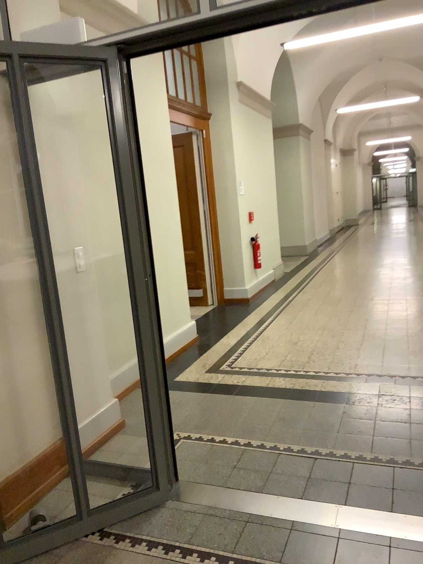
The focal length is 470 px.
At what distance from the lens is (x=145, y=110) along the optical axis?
13.9ft

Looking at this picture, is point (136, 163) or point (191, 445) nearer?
point (136, 163)

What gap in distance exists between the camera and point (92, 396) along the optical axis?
7.91 feet

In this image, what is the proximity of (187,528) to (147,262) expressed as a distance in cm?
120

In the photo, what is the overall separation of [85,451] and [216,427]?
1087mm

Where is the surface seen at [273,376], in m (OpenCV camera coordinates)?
(0.50, 0.81, 3.77)

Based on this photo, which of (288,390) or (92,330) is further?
(288,390)

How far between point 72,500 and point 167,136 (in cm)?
336

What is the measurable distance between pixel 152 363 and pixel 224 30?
1.52 meters

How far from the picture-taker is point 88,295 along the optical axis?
205 centimetres

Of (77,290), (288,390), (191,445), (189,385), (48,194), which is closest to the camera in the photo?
(48,194)

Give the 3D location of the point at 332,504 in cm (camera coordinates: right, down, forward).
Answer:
(56, 105, 215)

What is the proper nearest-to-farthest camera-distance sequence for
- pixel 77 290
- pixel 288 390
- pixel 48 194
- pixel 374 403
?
pixel 48 194
pixel 77 290
pixel 374 403
pixel 288 390

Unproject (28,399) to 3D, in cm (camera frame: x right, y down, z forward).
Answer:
(-84, 57, 216)

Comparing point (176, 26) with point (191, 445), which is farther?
point (191, 445)

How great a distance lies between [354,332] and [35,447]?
11.2 feet

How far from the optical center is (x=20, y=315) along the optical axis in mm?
2186

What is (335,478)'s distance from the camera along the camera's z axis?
7.72 feet

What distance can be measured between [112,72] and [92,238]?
700 mm

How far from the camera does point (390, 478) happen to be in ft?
7.58

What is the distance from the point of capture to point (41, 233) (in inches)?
74.6

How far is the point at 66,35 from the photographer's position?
222cm

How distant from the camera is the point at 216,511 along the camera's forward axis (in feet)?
7.13
